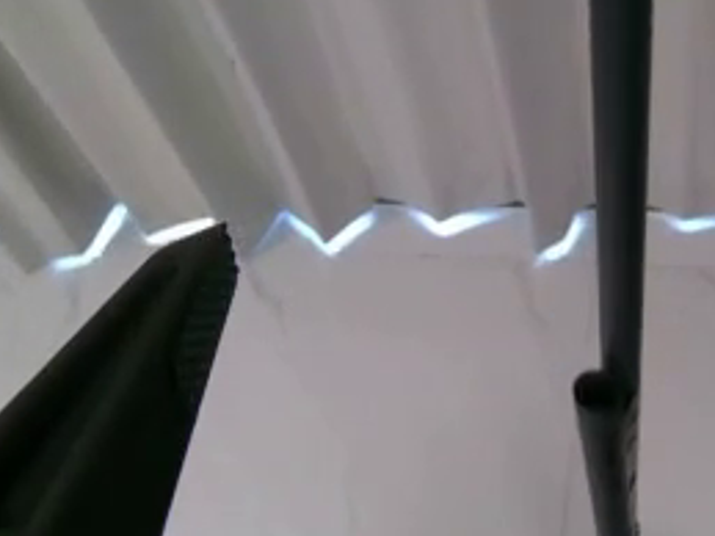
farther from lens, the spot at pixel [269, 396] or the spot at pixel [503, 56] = the spot at pixel [269, 396]
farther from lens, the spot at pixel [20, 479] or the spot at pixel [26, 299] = the spot at pixel [26, 299]
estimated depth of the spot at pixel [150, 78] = 1.32 m
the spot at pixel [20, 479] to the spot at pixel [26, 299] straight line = 1.54 m
